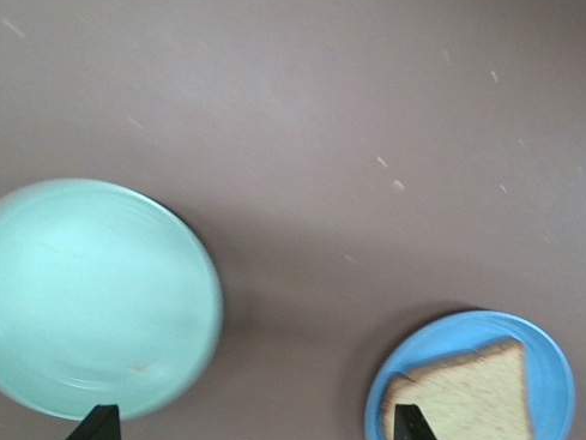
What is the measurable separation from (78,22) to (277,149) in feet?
0.58

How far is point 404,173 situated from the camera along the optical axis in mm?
399

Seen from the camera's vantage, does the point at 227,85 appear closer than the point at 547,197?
Yes

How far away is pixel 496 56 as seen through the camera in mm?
394

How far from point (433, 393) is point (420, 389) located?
0.044 ft

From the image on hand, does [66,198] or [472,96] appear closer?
[66,198]

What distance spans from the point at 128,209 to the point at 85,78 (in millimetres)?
104

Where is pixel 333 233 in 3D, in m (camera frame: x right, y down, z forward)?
(0.035, 0.012, 0.400)

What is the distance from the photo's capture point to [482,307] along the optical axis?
1.402 ft

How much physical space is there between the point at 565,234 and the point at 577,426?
0.663 feet

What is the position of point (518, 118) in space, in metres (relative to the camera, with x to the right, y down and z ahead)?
(0.194, -0.088, 0.404)

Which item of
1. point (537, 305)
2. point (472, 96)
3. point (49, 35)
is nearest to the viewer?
point (49, 35)

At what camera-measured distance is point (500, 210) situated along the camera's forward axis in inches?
16.35

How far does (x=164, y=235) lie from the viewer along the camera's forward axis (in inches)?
14.59

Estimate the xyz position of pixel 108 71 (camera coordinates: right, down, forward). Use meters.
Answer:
(-0.142, -0.114, 0.358)

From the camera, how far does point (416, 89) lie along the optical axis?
0.39 meters

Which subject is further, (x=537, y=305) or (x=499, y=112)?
(x=537, y=305)

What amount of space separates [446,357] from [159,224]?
278 millimetres

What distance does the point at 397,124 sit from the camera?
1.286 ft

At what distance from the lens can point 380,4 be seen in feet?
1.23

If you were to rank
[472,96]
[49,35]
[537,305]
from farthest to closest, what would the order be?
1. [537,305]
2. [472,96]
3. [49,35]

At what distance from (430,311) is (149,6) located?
34.5 centimetres

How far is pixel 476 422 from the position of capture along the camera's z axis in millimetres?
412
